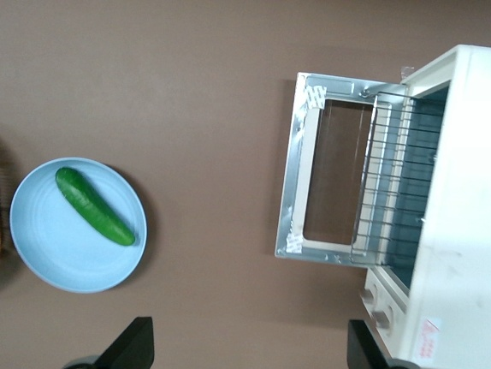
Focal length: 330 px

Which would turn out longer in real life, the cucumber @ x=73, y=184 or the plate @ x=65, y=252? The plate.
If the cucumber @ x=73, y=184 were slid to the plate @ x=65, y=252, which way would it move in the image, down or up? Down.
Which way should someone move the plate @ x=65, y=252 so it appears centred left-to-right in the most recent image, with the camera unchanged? Right.
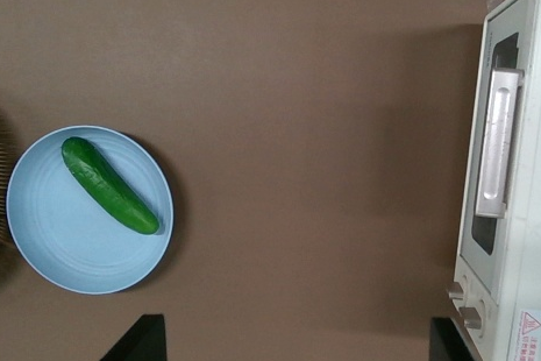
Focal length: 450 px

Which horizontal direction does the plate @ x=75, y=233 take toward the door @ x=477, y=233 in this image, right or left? Right.
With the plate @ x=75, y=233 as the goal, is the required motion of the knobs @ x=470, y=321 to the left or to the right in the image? Left.
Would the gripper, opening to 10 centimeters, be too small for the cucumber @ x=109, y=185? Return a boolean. False
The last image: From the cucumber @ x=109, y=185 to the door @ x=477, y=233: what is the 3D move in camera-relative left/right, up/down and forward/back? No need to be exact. Right 44 centimeters, down 5 centimeters, back 7 centimeters.
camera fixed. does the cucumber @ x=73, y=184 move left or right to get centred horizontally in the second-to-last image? Right.
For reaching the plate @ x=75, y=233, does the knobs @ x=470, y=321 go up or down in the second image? Up.
